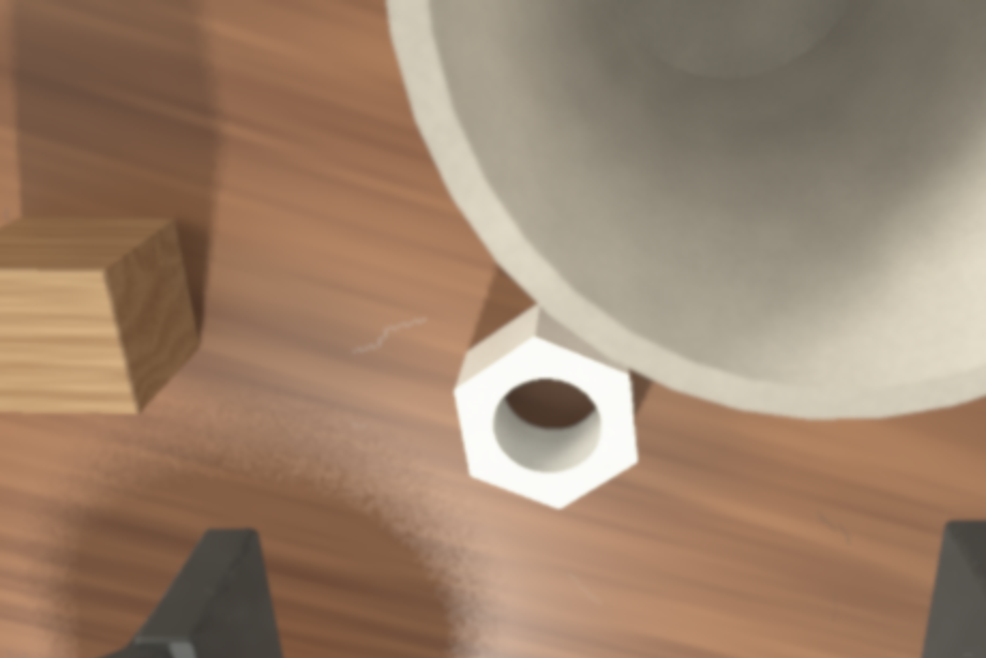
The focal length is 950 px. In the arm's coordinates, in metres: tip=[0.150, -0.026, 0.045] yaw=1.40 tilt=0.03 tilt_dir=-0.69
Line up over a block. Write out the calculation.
Block: at (67, 313)
Where the gripper would land: (604, 424)
Error right in the image ≈ -0.089 m
Error up in the image ≈ 0.027 m
Image right, in the arm's axes = (cos(yaw), sin(yaw)) = (cos(1.40), sin(1.40)) = (0.170, 0.985)
Image up, in the arm's axes = (-sin(yaw), cos(yaw)) = (-0.985, 0.170)
Move = error right × image right + error up × image up = -0.089 × (0.170, 0.985) + 0.027 × (-0.985, 0.170) = (-0.042, -0.083) m
New position = tip + move = (0.150, -0.026) + (-0.042, -0.083) = (0.108, -0.109) m
Length of the move = √((-0.042)² + (-0.083)²) = 0.093 m
Lined up to begin with (within 0.02 m)? 0.093 ≥ 0.02, so no
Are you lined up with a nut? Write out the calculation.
Nut: at (526, 444)
Where the gripper would land: (604, 424)
Error right in the image ≈ -0.016 m
Error up in the image ≈ -0.010 m
Image right, in the arm's axes = (cos(yaw), sin(yaw)) = (cos(1.40), sin(1.40)) = (0.170, 0.985)
Image up, in the arm's axes = (-sin(yaw), cos(yaw)) = (-0.985, 0.170)
Move = error right × image right + error up × image up = -0.016 × (0.170, 0.985) + (-0.010) × (-0.985, 0.170) = (0.007, -0.017) m
New position = tip + move = (0.150, -0.026) + (0.007, -0.017) = (0.157, -0.043) m
Length of the move = √(0.007² + (-0.017)²) = 0.018 m
Lined up (within 0.02 m)? 0.018 < 0.02, so yes
